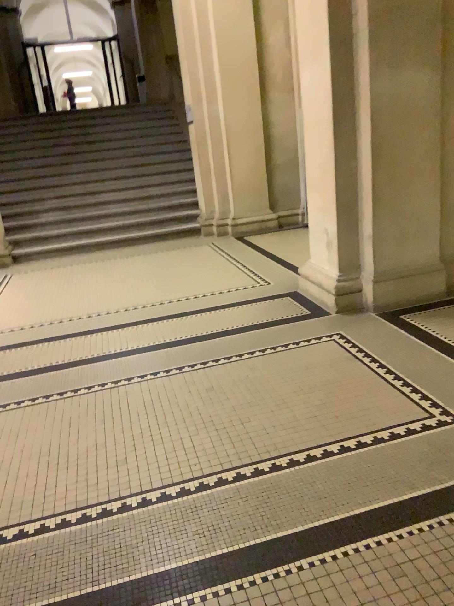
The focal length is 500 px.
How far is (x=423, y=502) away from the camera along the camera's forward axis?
1832 millimetres

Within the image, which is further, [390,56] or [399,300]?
[399,300]

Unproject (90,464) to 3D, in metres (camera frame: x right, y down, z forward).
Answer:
(-0.62, 0.76, 2.29)

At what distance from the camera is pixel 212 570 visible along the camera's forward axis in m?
1.66

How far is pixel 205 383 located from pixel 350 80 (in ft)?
7.37

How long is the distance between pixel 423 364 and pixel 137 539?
1843 mm

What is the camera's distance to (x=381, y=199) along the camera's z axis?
3529 millimetres

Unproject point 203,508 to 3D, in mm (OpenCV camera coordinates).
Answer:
(-87, 819, 1941)

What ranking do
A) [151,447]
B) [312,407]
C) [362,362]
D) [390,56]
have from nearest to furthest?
[151,447] < [312,407] < [362,362] < [390,56]

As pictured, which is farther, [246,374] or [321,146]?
[321,146]

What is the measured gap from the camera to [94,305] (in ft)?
15.1

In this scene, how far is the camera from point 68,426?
2639mm

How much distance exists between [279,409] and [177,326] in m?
1.49

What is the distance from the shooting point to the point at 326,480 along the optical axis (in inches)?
79.5

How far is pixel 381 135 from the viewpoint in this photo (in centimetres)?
340

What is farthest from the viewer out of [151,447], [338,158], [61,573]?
[338,158]

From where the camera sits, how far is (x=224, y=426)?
2494mm

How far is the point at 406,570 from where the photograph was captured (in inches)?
61.6

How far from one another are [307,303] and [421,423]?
1.80 metres

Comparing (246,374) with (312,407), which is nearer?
(312,407)

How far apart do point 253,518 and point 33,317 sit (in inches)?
126

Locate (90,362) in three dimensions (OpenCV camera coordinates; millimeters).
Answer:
(-919, 444, 3400)

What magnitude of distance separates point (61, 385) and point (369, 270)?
2.24m
